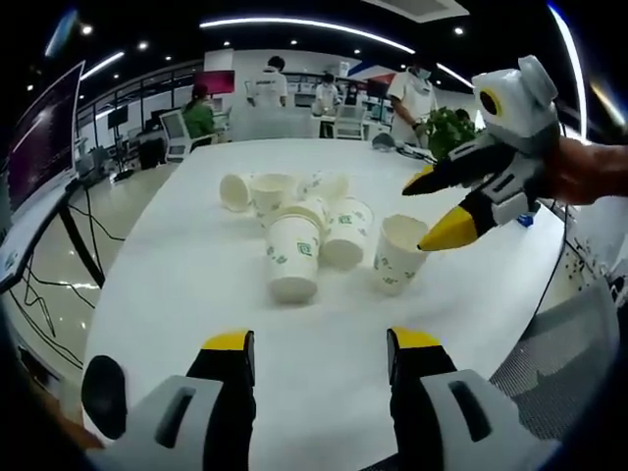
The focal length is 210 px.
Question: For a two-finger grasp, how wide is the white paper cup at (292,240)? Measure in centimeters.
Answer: 5.3

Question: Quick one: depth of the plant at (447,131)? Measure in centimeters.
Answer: 61.3

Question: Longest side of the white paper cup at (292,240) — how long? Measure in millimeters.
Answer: 102

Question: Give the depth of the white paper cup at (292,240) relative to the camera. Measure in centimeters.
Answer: 22.7

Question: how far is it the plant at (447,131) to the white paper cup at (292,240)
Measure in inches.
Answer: 30.2

